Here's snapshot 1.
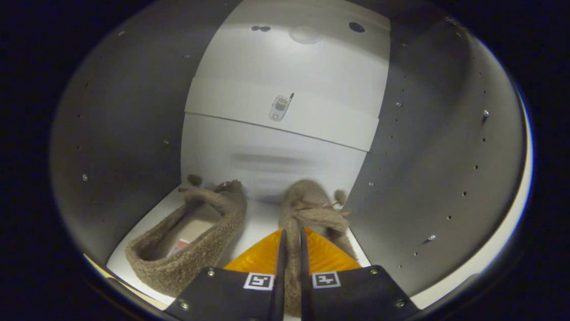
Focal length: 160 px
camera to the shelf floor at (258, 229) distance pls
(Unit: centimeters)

22.8 centimetres.

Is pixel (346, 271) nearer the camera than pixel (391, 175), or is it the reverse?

Pixel (346, 271).

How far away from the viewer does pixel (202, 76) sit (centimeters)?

23.0 centimetres.

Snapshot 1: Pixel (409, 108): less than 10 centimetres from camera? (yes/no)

No.

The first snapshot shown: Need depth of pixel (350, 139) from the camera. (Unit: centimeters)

27.4 centimetres.

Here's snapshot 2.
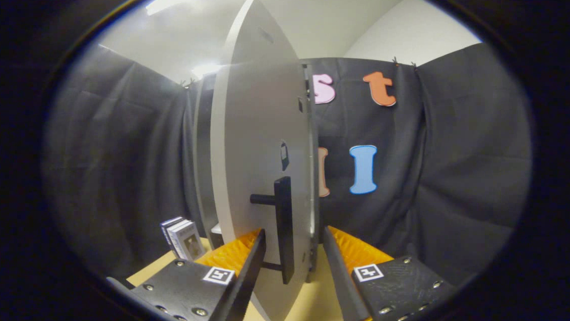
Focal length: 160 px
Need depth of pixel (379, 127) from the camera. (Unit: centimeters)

83.5 centimetres.

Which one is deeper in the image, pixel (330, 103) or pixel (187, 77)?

Pixel (187, 77).

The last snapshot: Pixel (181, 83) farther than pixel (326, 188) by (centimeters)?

14.2 centimetres.

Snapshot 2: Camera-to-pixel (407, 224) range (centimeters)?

84.3 centimetres.

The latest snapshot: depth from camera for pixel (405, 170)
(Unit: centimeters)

80.0 centimetres.

